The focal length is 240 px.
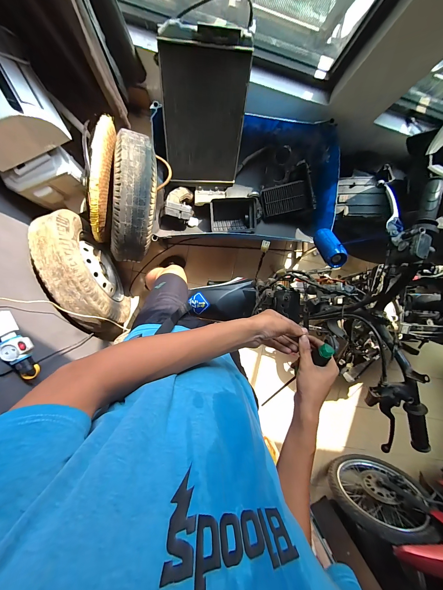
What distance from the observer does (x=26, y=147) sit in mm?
905

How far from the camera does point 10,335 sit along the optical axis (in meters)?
0.609

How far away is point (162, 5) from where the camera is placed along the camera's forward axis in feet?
3.321

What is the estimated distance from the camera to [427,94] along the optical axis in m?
1.226

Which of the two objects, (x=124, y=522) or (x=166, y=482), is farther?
(x=166, y=482)

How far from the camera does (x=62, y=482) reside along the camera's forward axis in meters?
0.175

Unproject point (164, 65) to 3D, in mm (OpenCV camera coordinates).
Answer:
(-223, -901, 926)

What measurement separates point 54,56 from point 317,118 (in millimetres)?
1193

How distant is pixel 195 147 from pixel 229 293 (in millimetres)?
814

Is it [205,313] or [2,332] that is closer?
[2,332]

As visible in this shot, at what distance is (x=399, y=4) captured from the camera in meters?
0.790

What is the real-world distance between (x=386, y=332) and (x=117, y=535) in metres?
0.647

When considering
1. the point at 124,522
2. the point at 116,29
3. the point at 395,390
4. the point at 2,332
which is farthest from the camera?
the point at 116,29

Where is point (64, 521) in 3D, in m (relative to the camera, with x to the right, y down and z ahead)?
(-0.093, 0.134, 0.140)

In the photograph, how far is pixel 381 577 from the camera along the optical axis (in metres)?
1.288

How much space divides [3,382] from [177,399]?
0.553 meters

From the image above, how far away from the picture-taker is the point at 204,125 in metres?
1.128

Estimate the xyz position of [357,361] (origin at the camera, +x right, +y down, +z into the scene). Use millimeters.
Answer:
(482, 237, 835)

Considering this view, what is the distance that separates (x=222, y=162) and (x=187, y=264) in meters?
0.625

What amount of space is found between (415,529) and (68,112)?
274.9 cm

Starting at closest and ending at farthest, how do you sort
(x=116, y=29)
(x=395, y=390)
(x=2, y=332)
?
(x=395, y=390), (x=2, y=332), (x=116, y=29)

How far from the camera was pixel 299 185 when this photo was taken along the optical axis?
131.7 cm

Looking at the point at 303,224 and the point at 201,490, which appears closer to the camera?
the point at 201,490
